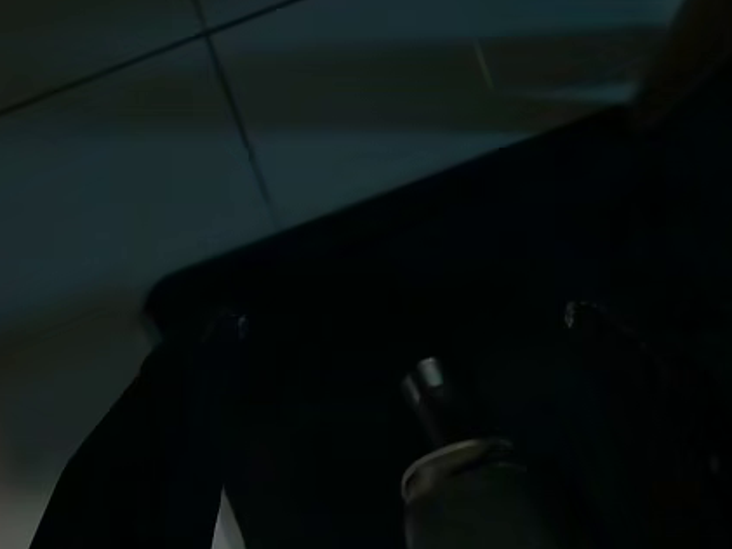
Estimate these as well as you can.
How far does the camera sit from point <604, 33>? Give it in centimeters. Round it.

Roughly 40 cm from the viewpoint.

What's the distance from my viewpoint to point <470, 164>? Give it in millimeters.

About 416 mm from the camera.

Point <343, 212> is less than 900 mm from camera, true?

Yes.

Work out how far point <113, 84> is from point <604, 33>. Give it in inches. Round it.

About 11 in, straight-line.

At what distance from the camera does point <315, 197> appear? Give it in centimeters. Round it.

The depth is 42 cm.

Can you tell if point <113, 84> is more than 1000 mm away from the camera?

No.

